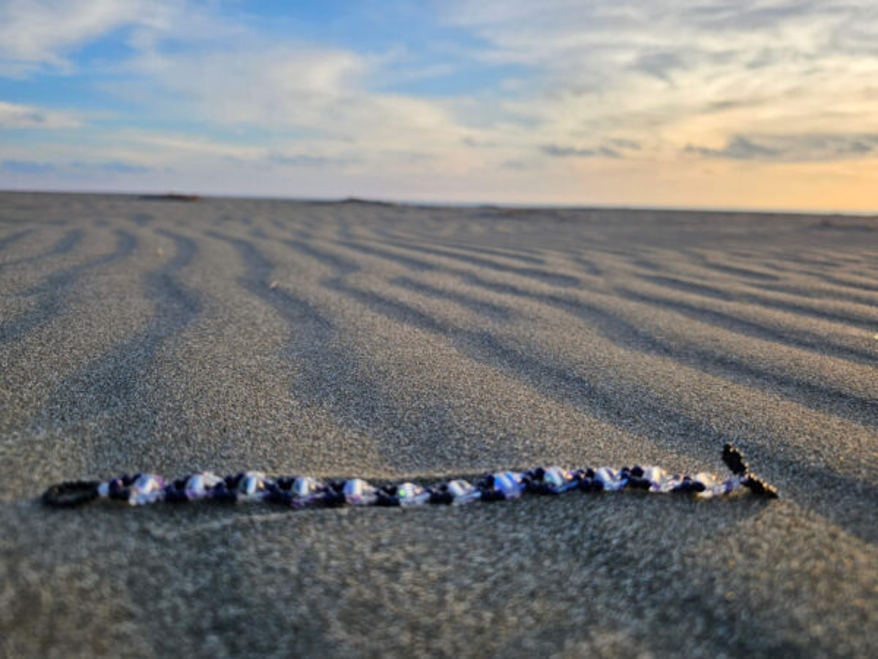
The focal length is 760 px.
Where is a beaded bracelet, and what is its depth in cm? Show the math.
Pixel: (411, 491)
Opposite edges: (43, 497), (768, 485)
Apparent span = sqrt((768 - 43)**2 + (497 - 485)**2) = 725 px
Actual span ~ 18.5 cm
Depth = focal length * actual span / apparent span = 760 * 18.5 / 725 = 19.4 cm
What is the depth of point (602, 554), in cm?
17.7
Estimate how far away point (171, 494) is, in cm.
18.3
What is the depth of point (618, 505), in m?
0.19
